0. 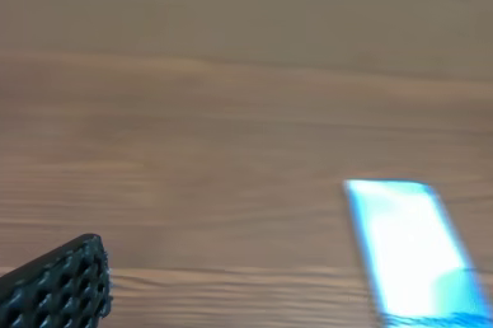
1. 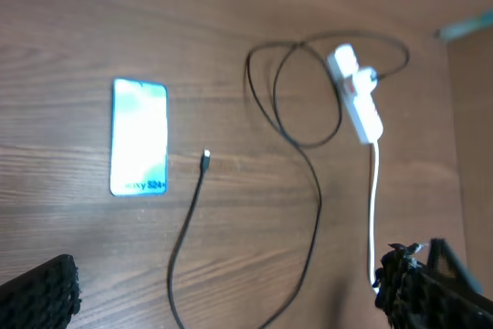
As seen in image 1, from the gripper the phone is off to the left.
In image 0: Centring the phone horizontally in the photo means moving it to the left.
